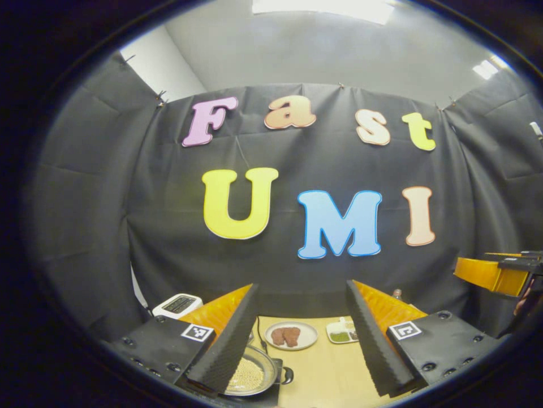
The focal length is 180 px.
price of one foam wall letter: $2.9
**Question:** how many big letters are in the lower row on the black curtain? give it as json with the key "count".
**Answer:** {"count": 3}

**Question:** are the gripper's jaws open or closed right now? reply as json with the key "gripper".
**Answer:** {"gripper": "open"}

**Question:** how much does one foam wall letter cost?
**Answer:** $2.9 each

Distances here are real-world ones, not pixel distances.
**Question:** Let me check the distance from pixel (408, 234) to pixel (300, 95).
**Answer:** Approx. 1057mm

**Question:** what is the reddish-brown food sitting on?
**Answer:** it's sitting on a white plate on the table.

